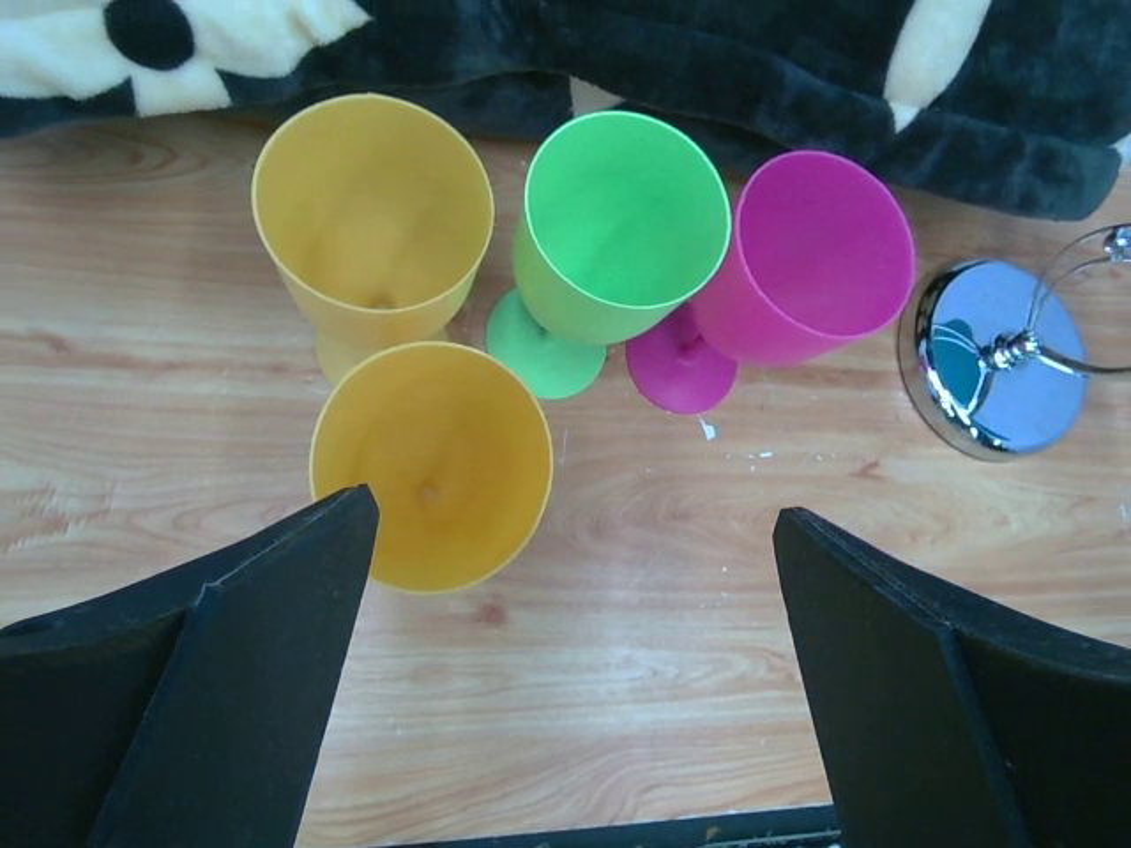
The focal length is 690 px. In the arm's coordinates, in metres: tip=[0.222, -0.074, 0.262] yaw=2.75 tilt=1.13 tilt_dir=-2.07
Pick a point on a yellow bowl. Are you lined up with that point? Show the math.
Yellow bowl: at (430, 423)
Going straight down, the gripper lands at: (514, 546)
Offset right in the picture ≈ -0.031 m
Offset up in the picture ≈ 0.056 m
Picture right, in the arm's axes = (cos(yaw), sin(yaw)) = (cos(2.75), sin(2.75)) = (-0.924, 0.382)
Picture up, in the arm's axes = (-sin(yaw), cos(yaw)) = (-0.382, -0.924)
Move = offset right · picture right + offset up · picture up = -0.031 · (-0.924, 0.382) + 0.056 · (-0.382, -0.924) = (0.007, -0.064) m
Goal = tip + move = (0.222, -0.074) + (0.007, -0.064) = (0.229, -0.138) m
Length of the move = √(0.007² + (-0.064)²) = 0.064 m
Lined up (within 0.02 m)? 0.064 ≥ 0.02, so no
